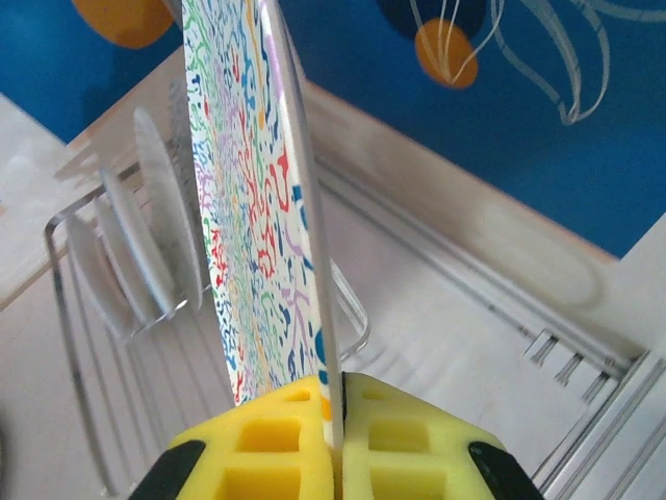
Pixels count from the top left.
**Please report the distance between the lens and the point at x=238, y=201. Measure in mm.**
165

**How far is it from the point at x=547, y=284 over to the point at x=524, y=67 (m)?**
0.289

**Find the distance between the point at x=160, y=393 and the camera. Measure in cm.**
54.1

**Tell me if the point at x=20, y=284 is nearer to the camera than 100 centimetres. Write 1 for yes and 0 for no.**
1

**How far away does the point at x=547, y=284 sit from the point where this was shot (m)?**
0.479

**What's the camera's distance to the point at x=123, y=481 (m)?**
0.504

